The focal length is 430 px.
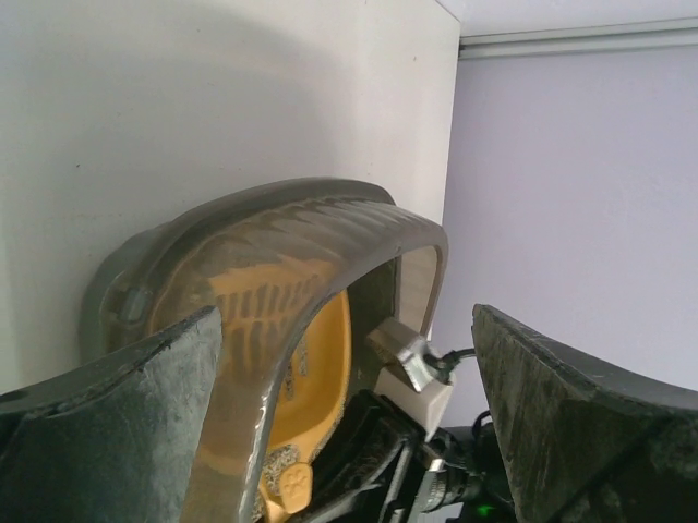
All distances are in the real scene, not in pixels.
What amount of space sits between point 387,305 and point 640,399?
1.036 feet

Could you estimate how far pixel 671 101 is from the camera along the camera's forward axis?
1.886 feet

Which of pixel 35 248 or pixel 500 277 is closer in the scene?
pixel 35 248

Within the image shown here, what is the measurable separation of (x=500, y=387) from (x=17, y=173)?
0.191 meters

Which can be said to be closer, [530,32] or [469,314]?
[530,32]

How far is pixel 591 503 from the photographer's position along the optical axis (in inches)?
2.99

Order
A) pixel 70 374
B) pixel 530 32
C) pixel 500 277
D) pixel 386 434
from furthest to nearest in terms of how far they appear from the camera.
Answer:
1. pixel 500 277
2. pixel 530 32
3. pixel 386 434
4. pixel 70 374

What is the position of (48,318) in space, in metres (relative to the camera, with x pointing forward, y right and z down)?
(0.182, -0.132, 0.025)

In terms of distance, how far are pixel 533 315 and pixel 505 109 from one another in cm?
34.6

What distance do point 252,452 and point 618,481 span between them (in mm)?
120

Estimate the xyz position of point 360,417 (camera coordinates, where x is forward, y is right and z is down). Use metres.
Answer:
(0.290, 0.006, 0.107)

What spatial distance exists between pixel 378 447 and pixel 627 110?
60.3 cm

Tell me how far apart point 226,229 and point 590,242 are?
64.3cm

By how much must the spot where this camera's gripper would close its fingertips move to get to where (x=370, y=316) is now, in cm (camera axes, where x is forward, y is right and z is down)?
(24.1, 1.9, 3.1)

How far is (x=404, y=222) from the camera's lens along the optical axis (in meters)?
0.249

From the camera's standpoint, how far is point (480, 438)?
31.4cm

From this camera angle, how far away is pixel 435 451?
0.269 meters

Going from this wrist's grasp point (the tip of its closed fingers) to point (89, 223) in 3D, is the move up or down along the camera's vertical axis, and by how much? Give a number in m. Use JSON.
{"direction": "up", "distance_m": 0.036}

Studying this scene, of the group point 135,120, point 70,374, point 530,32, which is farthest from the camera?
point 530,32

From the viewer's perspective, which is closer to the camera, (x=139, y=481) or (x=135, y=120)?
(x=139, y=481)

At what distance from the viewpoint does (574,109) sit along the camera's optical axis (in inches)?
24.86

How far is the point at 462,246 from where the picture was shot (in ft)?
2.487

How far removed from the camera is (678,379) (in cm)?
64.0

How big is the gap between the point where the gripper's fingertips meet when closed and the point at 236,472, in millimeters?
70

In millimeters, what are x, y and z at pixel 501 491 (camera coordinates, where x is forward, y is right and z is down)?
(300, 106, 164)

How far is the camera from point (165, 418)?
105mm

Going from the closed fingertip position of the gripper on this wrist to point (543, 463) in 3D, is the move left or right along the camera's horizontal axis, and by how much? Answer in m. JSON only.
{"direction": "right", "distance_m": 0.045}
